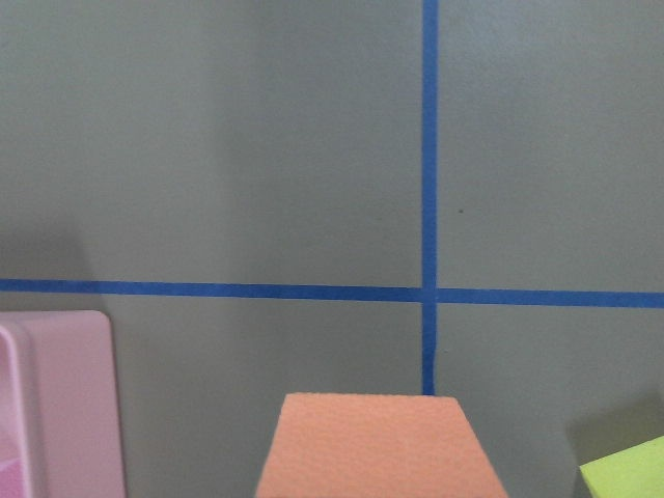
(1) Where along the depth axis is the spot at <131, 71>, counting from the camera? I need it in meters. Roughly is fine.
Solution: 0.34 meters
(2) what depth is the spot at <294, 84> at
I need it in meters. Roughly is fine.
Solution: 0.33 meters
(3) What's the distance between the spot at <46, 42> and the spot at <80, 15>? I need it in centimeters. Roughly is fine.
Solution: 3 centimeters
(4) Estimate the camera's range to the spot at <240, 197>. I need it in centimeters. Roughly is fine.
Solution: 34 centimeters
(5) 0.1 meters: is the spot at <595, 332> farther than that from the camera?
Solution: yes
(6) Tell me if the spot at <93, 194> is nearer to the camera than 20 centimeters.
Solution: no
